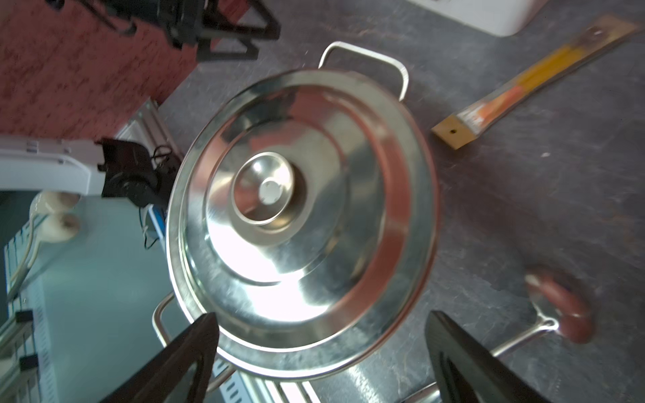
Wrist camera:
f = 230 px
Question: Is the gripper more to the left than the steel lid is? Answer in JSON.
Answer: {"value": false}

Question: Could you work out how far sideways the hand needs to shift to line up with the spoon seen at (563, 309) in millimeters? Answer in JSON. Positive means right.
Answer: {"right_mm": 255}

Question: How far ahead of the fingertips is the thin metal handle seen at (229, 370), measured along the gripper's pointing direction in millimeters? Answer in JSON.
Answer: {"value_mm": 47}

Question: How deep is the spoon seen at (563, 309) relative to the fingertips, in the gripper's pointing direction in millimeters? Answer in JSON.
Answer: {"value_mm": 102}

